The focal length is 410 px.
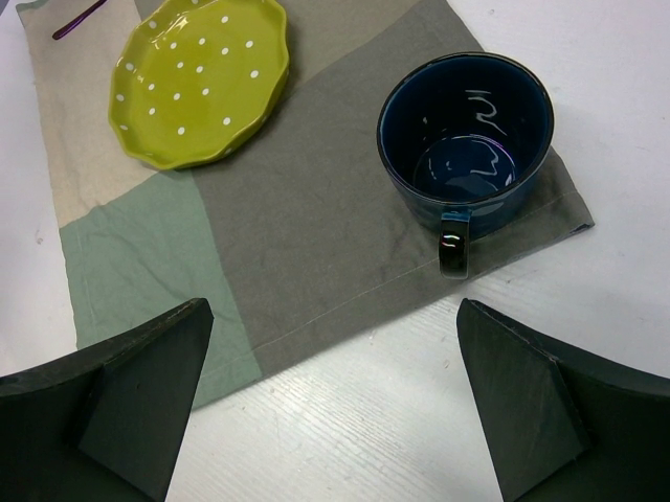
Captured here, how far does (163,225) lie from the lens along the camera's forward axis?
0.37m

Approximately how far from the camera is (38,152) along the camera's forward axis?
450 mm

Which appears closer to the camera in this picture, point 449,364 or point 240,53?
point 449,364

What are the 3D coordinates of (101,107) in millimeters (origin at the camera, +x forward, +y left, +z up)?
(430, 243, 150)

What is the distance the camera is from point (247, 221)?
1.111 ft

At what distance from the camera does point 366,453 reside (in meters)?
0.27

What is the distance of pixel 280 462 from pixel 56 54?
511mm

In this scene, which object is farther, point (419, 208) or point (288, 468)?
point (288, 468)

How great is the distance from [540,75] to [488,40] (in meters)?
0.05

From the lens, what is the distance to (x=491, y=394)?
0.379 ft

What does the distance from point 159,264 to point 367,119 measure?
21.4cm

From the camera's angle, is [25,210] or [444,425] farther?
[25,210]

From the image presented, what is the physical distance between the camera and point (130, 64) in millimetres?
413

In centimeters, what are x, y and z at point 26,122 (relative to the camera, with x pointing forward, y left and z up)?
(46.9, 35.1, 14.6)

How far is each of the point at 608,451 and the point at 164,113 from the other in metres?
0.42

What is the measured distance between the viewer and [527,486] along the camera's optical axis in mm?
94

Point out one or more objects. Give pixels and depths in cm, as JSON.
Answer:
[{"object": "mug", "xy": [466, 131], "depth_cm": 28.4}]

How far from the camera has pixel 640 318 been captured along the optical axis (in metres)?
0.24
